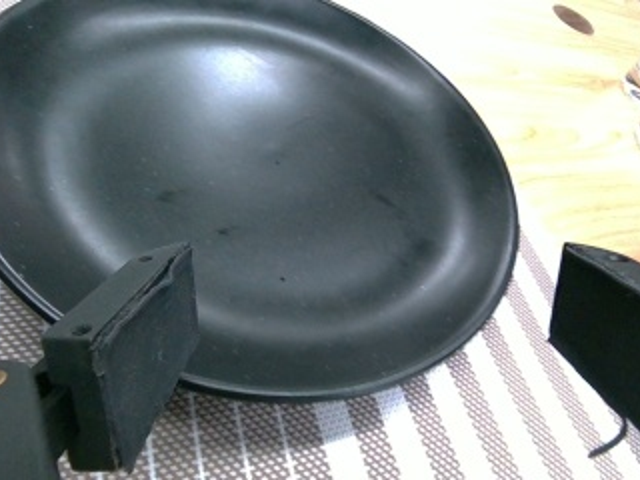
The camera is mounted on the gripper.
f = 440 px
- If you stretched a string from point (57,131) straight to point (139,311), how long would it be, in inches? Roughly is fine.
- Approximately 5 inches.
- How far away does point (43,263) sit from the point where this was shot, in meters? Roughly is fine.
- It's 0.12 meters away.
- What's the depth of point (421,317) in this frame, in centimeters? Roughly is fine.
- Approximately 15 centimeters.
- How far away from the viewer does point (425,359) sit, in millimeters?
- Roughly 133 millimeters.
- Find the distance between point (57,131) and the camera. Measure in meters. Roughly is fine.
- 0.15 meters, roughly.
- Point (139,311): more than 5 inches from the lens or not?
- Nope.
